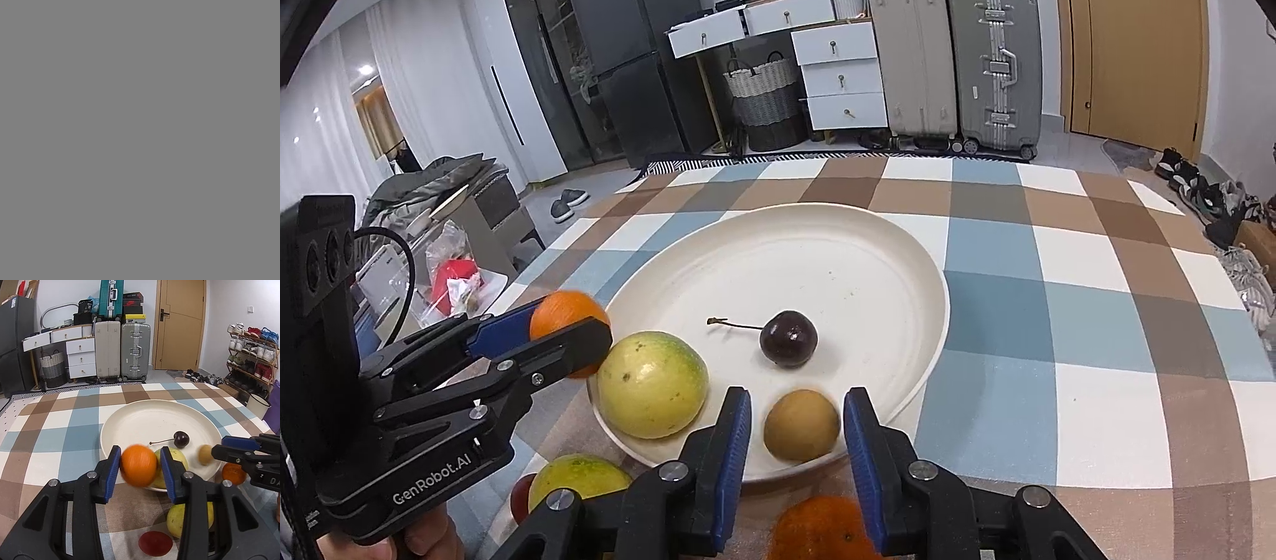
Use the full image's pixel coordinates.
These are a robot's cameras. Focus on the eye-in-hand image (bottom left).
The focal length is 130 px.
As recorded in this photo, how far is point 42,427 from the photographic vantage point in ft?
0.723

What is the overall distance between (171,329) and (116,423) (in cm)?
215.0

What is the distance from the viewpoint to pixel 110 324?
1.152 m

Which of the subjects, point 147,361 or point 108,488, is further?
point 147,361

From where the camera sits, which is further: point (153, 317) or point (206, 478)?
point (153, 317)

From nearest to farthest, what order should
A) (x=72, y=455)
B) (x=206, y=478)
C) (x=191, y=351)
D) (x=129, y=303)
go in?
(x=206, y=478) < (x=72, y=455) < (x=129, y=303) < (x=191, y=351)

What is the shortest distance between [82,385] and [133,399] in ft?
4.505

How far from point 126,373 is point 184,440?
1507mm

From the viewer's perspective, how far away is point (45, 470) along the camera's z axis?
0.149 meters

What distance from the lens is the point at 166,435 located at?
227 mm

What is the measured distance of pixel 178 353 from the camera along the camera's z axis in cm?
201.3

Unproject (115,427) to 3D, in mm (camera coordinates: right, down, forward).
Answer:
(-41, 12, 220)

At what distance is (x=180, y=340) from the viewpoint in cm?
185.8

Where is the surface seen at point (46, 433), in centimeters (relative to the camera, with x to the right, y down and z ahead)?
(-18.1, 2.8, 20.9)

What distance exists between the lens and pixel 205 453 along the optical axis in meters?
0.165

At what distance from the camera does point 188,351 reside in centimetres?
200.8

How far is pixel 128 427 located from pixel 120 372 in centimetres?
149.1

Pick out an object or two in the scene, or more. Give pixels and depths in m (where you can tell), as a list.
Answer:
- red fruit [155, 542]
- orange [139, 465]: 0.096 m
